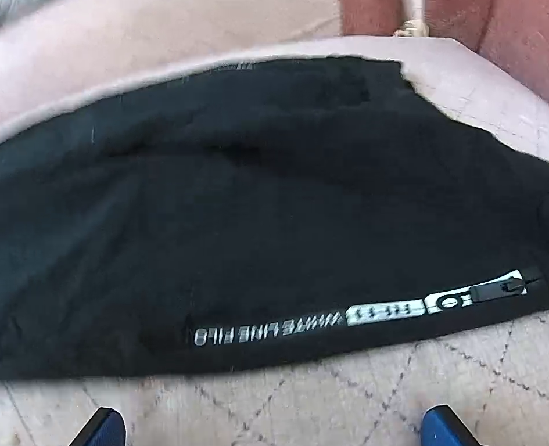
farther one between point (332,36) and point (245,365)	point (332,36)
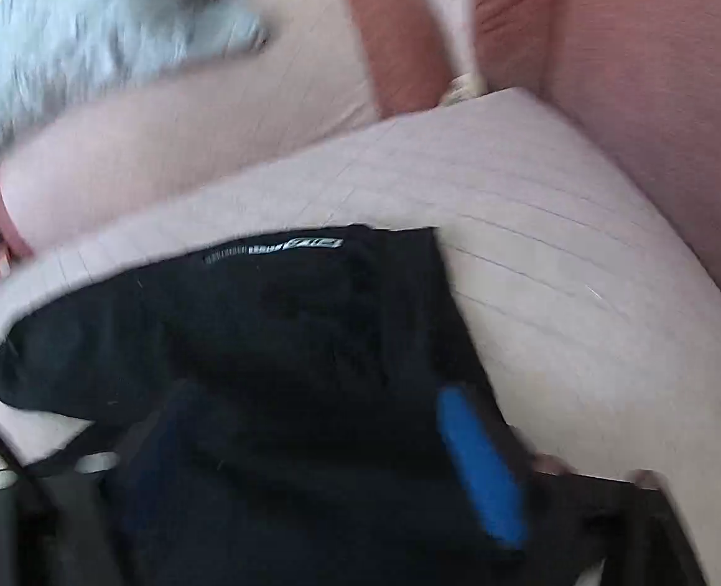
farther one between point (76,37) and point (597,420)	point (76,37)
